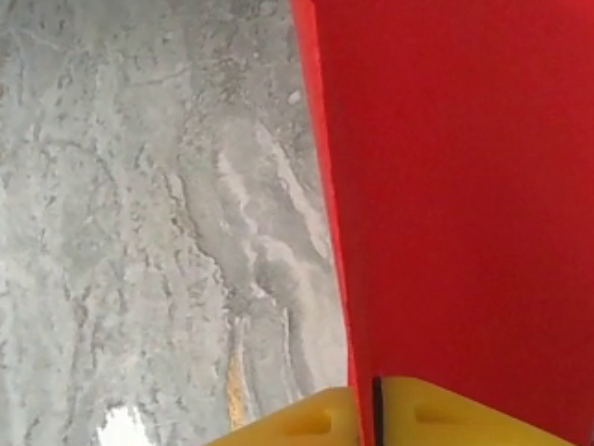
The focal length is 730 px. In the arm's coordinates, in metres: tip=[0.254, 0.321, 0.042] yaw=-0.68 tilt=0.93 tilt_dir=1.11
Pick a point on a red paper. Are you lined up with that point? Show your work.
Red paper: pixel (495, 24)
Where the gripper would land, going straight down: (419, 435)
Error right in the image ~ 0.021 m
Error up in the image ~ 0.071 m
Image right, in the arm's axes = (cos(yaw), sin(yaw)) = (cos(-0.68), sin(-0.68)) = (0.778, -0.629)
Image up, in the arm's axes = (-sin(yaw), cos(yaw)) = (0.629, 0.778)
Move = error right * image right + error up * image up = 0.021 * (0.778, -0.629) + 0.071 * (0.629, 0.778) = (0.061, 0.042) m
Goal = tip + move = (0.254, 0.321) + (0.061, 0.042) = (0.315, 0.363) m
Distance to move = sqrt(0.061**2 + 0.042**2) = 0.074 m
Lined up (within 0.02 m)? 0.074 >= 0.02, so no
